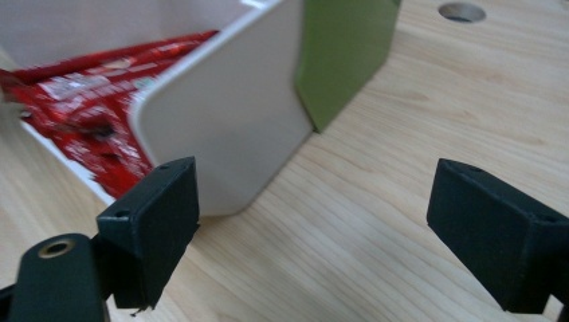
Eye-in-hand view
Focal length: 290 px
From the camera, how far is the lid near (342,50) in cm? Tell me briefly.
Close to 18.6 cm.
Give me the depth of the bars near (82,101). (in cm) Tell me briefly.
It's roughly 15.1 cm from the lens.
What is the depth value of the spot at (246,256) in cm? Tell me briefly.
Its depth is about 17.1 cm.
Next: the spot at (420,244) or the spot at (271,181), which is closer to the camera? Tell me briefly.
The spot at (420,244) is the nearer one.
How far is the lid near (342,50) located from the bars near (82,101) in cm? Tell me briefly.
Close to 15.2 cm.
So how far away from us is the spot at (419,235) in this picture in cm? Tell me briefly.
Depth: 17.3 cm.
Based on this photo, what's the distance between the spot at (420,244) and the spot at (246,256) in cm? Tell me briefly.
Roughly 10.2 cm in a straight line.
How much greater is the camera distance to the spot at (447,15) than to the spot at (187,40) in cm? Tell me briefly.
It's 14.1 cm farther away.
